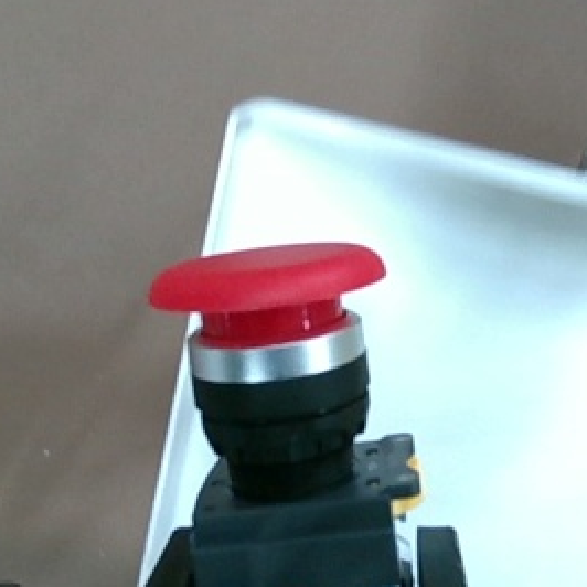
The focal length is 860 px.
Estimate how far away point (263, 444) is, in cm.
14.1
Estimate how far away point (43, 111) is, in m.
0.381
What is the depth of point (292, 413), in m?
0.141
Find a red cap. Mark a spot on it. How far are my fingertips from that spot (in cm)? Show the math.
Where the fingertips would meet: pixel (312, 570), depth ≈ 16.4 cm
Red cap: pixel (259, 299), depth ≈ 13.7 cm
Ahead = object depth - fingertip depth = 13.7 - 16.4 = -2.7 cm
Right of the fingertips ≈ -0.7 cm
Down from the fingertips ≈ -5.3 cm
Straight-line distance = √(ahead² + right² + down²) = √((-2.7)² + (-0.7)² + (-5.3)²) = 6.0 cm
